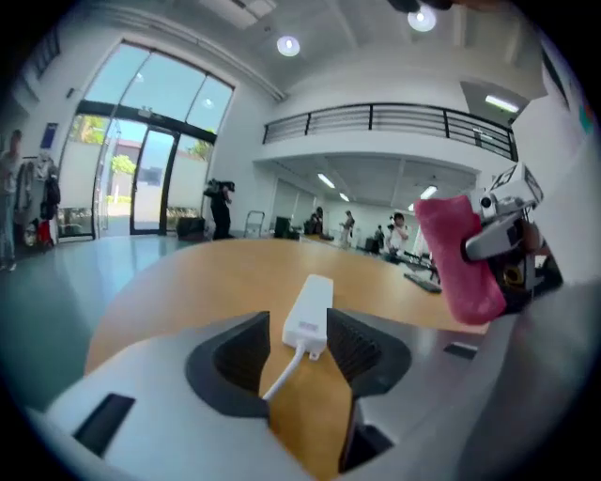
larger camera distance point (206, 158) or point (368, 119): point (206, 158)
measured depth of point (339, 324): 0.08 m
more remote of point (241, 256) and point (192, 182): point (192, 182)
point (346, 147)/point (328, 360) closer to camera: point (328, 360)
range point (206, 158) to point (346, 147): 3.33 m
